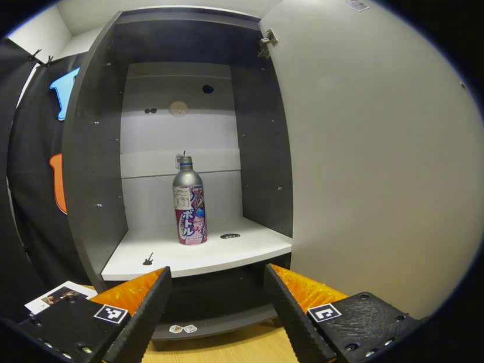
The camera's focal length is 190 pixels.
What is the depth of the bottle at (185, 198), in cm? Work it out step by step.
Actual size: about 6.0 cm
Opposite edges: (172, 199), (204, 197)
Apparent size = sqrt((204 - 172)^2 + (199 - 197)^2) = 32 px
Distance from the camera = focal length * actual size / apparent size = 190 * 6.0 / 32 = 35.6 cm
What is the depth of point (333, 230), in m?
0.220
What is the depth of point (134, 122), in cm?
45.5
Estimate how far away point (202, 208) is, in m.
0.362
